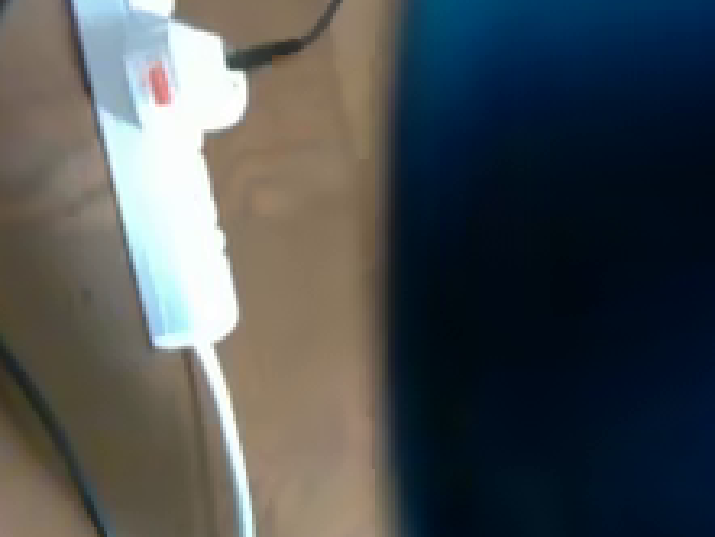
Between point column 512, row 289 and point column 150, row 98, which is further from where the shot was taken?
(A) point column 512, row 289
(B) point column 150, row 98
B
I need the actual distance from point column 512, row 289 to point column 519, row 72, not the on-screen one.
0.6 in
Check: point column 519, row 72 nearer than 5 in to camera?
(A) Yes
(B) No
A
